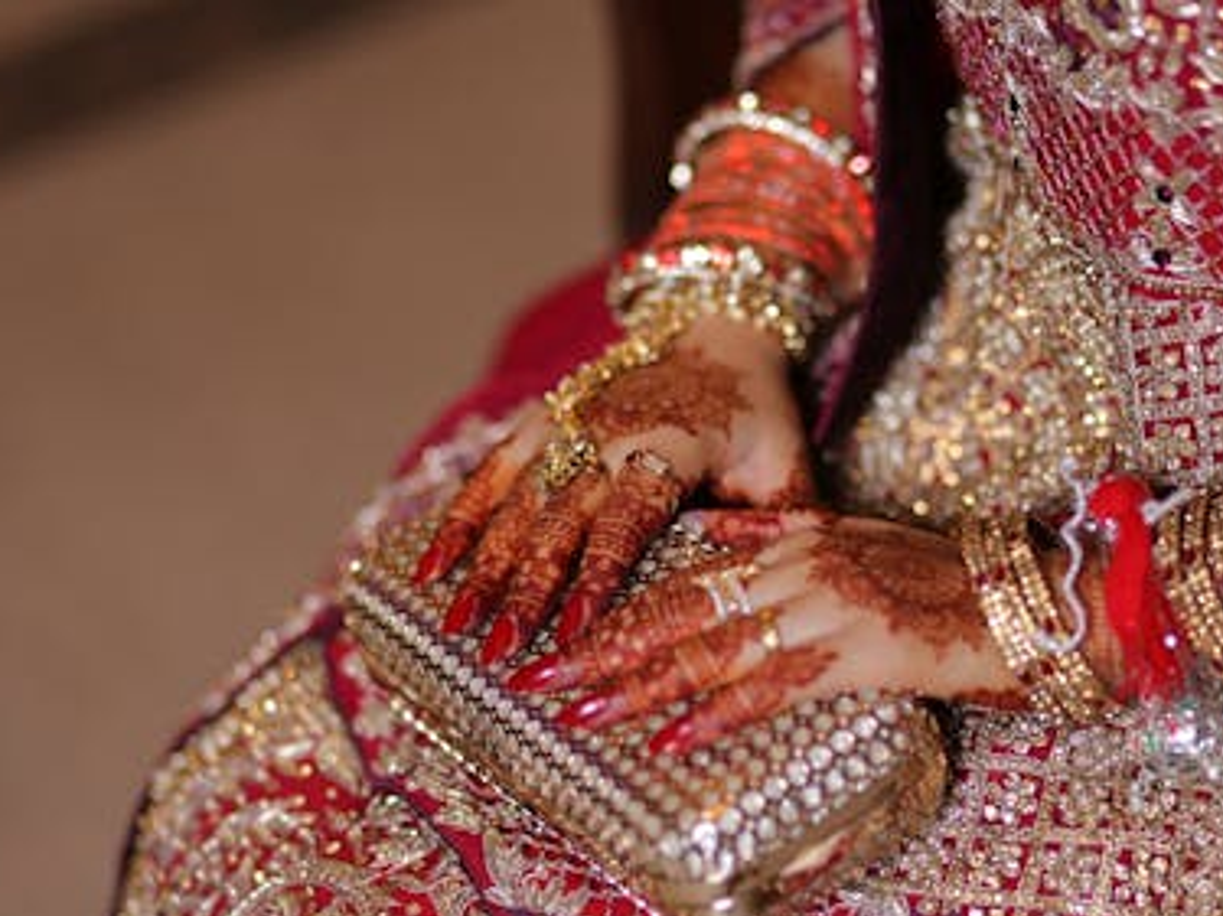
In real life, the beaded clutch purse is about 0.17m long.
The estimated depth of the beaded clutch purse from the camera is 1.05m.
